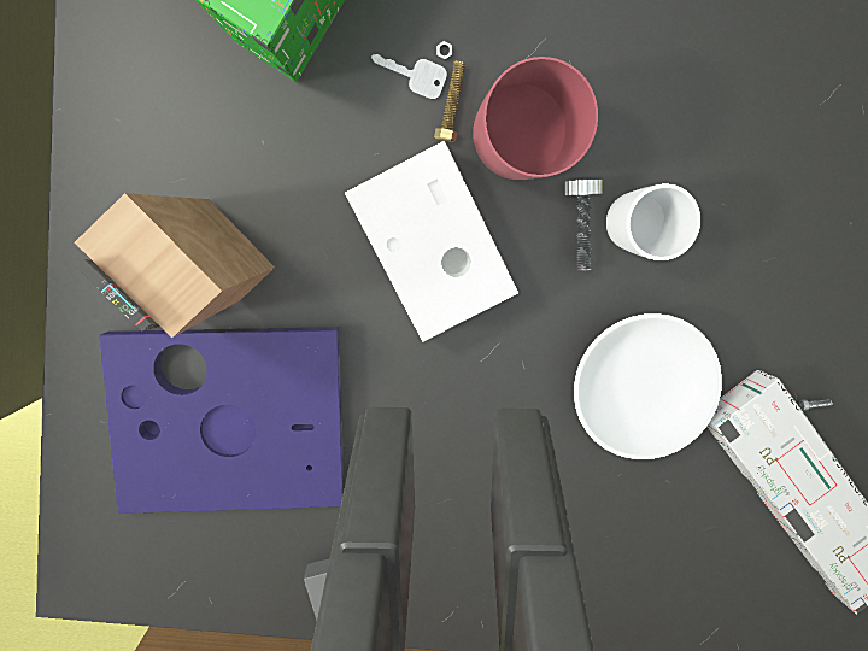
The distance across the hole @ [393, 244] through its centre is 0.9 cm.
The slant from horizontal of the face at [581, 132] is 89°.
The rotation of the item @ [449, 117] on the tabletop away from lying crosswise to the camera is 79°.
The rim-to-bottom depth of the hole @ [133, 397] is 0.3 cm.
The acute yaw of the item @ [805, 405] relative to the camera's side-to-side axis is 4°.
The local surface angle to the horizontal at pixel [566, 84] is 89°.
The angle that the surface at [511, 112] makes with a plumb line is 90°.
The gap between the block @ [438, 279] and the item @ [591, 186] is 4.6 cm.
